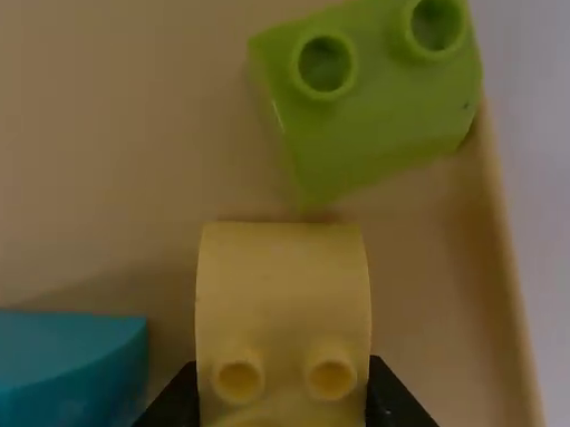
Question: If you covered the right half of this photo with your hand, would most of the teal block seen at (60, 382) still be visible?
Answer: yes

Question: In photo terms, if a rope tied to the green block seen at (372, 88) is pulled leftwards, does the green block seen at (372, 88) move away from the centre or toward the centre?
Answer: toward the centre

Question: If this picture were rotated 180 degrees, would the yellow block seen at (282, 290) end up to the right or left of the teal block seen at (60, 382)?
Answer: left

Question: If things can only be pushed leftward in the camera's view, which of the yellow block seen at (282, 290) or the green block seen at (372, 88) should be pushed to widen the gap between them?
Answer: the yellow block

